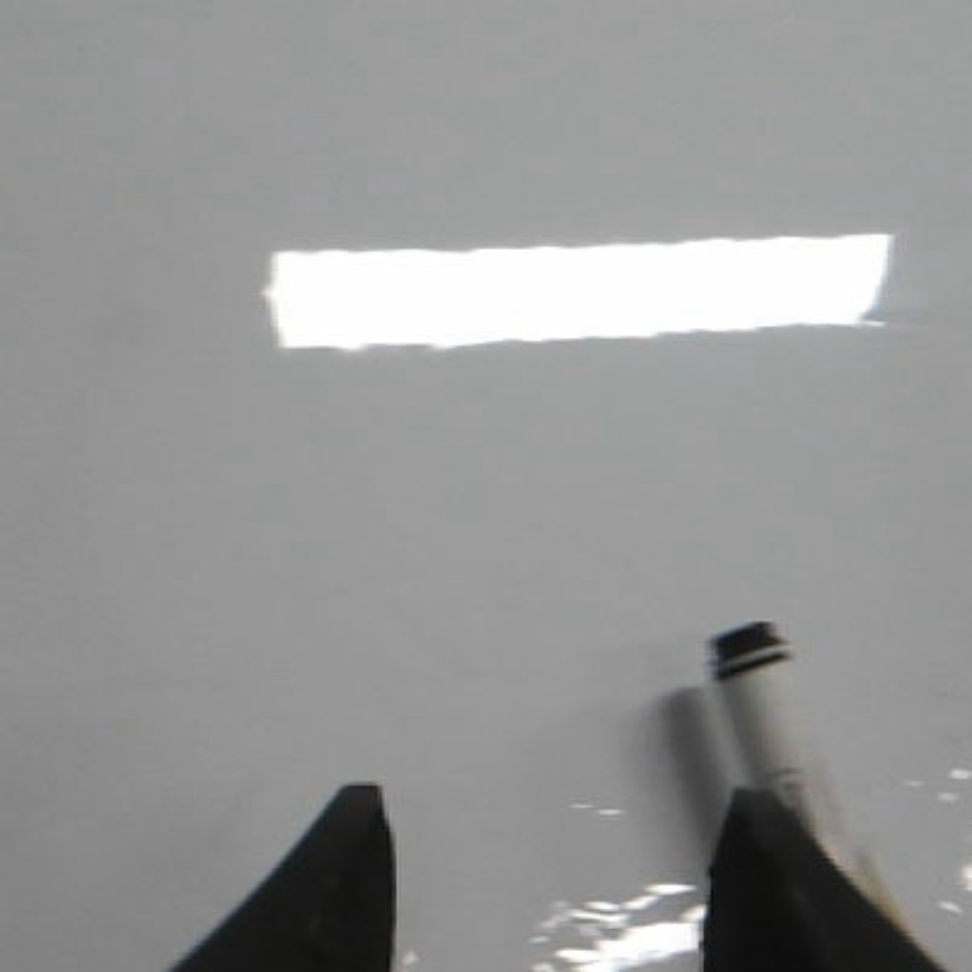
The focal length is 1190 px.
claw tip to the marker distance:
5 inches
